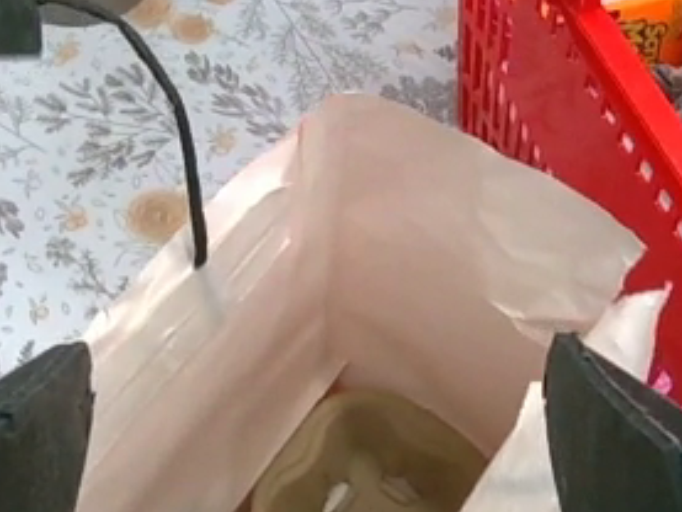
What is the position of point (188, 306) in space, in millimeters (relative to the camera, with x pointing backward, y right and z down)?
(-311, -49, 16)

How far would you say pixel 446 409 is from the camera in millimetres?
465

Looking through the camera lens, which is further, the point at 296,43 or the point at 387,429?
the point at 296,43

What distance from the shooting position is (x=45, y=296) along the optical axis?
0.57 metres

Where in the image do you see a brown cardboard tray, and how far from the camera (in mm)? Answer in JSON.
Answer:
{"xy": [390, 478], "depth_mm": 509}

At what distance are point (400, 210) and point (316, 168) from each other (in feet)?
0.12

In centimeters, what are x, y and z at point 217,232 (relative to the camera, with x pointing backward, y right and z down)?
(-31.2, -4.0, -0.8)

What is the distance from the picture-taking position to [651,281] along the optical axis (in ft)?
1.38

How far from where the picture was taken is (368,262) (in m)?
0.39

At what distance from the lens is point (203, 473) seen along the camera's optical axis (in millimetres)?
412

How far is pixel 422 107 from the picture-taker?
25.91 inches

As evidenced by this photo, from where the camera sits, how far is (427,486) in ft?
1.63

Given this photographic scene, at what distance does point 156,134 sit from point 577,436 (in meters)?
0.54

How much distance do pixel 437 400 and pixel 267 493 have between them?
95 mm

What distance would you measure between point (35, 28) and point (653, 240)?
10.75 inches

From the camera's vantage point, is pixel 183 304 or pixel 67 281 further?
pixel 67 281

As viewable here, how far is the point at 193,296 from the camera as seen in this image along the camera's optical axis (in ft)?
1.02

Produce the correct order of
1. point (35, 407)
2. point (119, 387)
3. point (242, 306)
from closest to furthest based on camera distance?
1. point (35, 407)
2. point (119, 387)
3. point (242, 306)
